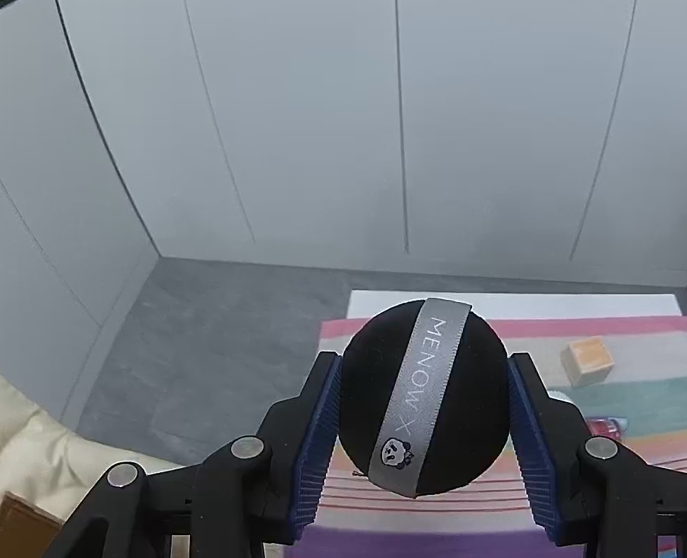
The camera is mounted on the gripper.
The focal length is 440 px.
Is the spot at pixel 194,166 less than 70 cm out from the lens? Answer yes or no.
No.
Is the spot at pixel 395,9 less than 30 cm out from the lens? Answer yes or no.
No.
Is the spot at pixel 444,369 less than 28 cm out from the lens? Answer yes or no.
Yes.
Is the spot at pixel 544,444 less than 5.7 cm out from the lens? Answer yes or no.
No.
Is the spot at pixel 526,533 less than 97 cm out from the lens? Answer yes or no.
Yes.
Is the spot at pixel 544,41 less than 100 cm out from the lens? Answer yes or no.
Yes.
